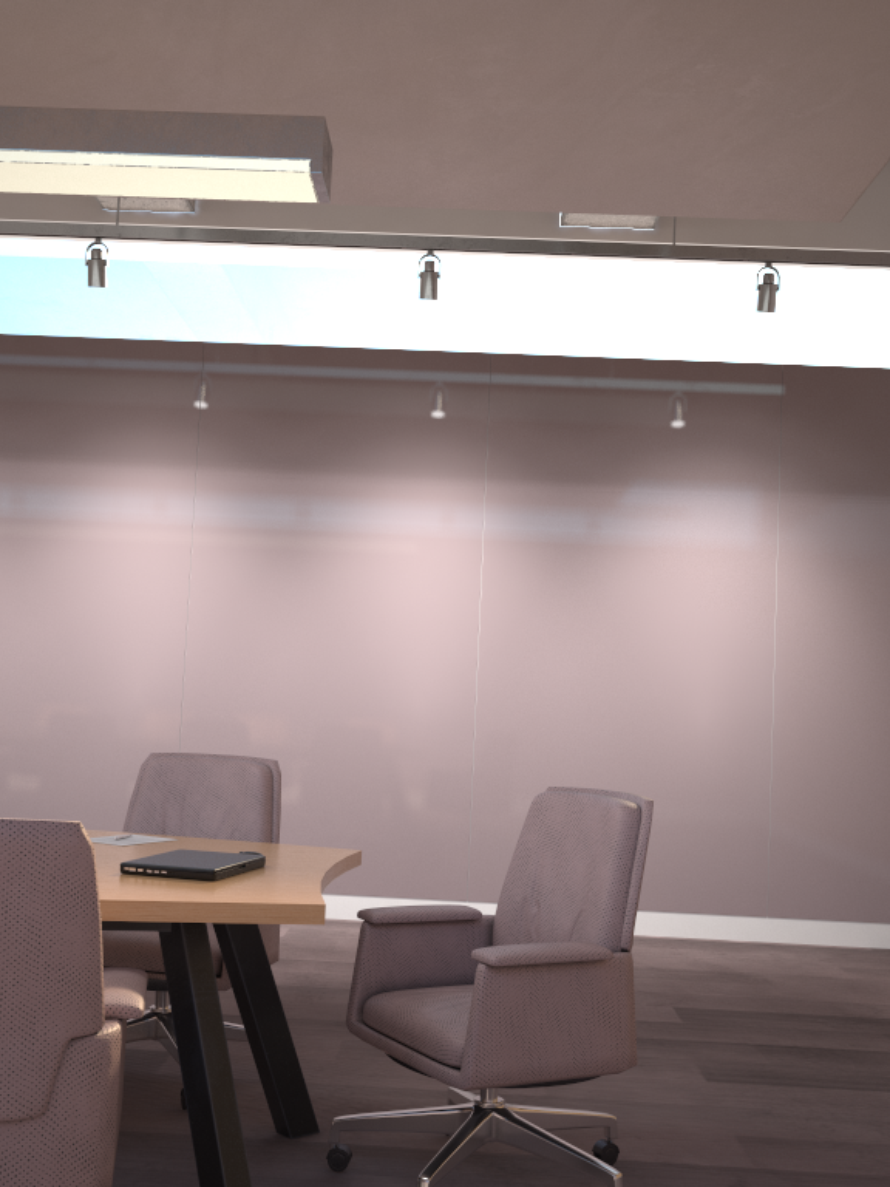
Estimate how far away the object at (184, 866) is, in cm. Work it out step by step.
Opposite edges: (121, 863), (263, 866)
True span ≈ 32.9 cm
Span in pixels = √((263 − 121)² + (866 − 863)²) = 142 px
Focal length ≈ 1370 px
Depth = focal length × true span / span in pixels = 1370 × 32.9 / 142 = 317.4 cm
